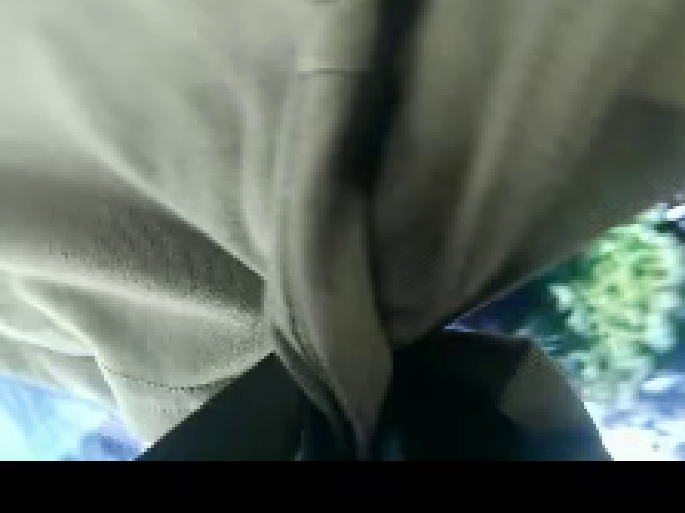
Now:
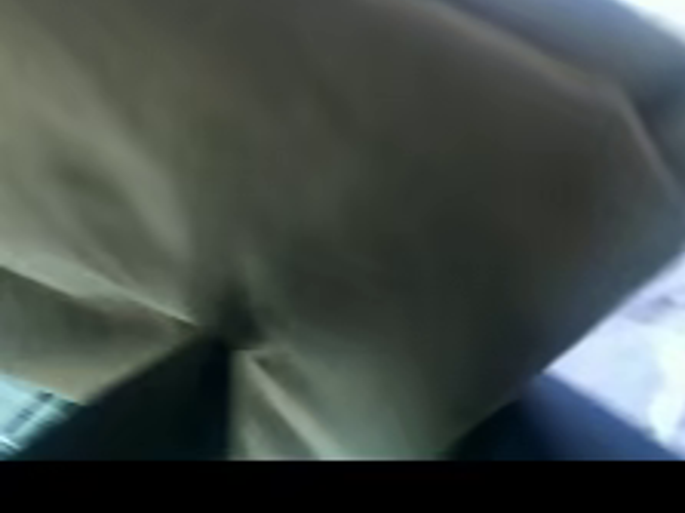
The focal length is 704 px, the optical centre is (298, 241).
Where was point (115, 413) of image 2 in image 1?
on the gripper
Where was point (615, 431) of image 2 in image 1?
on the gripper
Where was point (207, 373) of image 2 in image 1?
on the gripper
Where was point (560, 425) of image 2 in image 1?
on the gripper
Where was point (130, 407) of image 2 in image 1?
on the gripper
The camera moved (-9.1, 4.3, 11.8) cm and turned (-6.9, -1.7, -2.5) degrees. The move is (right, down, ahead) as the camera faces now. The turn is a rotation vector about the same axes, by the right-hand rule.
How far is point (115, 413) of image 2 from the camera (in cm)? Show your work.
Same point in image 1: it moves with the camera, so can't triangulate
Depth by eye ~ 11.3 cm
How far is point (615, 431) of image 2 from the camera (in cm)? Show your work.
Same point in image 1: it moves with the camera, so can't triangulate
Depth by eye ~ 10.8 cm
